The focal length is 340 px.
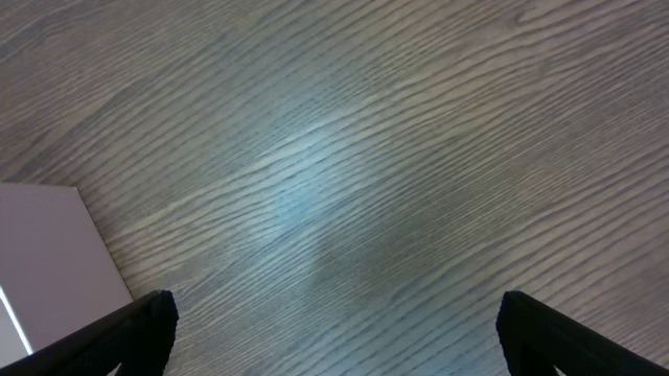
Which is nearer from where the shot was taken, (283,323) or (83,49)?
(283,323)

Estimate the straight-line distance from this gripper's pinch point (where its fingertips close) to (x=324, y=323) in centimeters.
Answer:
22.3

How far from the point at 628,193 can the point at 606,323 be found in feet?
0.379

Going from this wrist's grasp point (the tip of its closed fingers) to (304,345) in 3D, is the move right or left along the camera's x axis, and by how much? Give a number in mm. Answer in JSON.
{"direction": "left", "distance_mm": 24}

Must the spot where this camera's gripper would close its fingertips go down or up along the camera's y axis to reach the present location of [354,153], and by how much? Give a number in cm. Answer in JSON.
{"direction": "up", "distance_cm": 6.5}

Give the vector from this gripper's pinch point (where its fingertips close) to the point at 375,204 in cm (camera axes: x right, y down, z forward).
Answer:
(4.0, -1.9, 21.0)

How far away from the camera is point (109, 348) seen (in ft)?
0.228

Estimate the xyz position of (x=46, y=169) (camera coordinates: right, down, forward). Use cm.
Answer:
(-26.9, -1.6, 31.6)

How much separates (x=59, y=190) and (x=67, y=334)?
0.128 m

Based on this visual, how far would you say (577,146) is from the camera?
11.89 inches

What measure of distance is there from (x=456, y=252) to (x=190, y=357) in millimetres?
255

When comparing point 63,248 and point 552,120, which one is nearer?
point 63,248

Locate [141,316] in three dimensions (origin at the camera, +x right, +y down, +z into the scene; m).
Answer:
(-0.045, 0.031, 0.081)

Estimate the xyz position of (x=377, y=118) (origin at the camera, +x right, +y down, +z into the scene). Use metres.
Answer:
(0.042, -0.062, 0.310)

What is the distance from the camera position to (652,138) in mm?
300

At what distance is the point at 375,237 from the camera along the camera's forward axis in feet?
0.995

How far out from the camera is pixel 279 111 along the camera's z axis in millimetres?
313

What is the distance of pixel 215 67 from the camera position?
1.042ft

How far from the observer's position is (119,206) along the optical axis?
312 mm

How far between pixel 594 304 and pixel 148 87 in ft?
1.472

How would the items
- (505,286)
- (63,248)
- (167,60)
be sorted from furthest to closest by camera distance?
(167,60) > (505,286) > (63,248)

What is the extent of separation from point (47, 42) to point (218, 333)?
323mm

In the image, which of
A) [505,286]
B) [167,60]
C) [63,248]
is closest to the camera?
[63,248]

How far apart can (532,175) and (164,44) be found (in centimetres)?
36.2

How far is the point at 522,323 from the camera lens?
0.082 meters

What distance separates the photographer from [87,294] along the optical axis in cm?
26.4
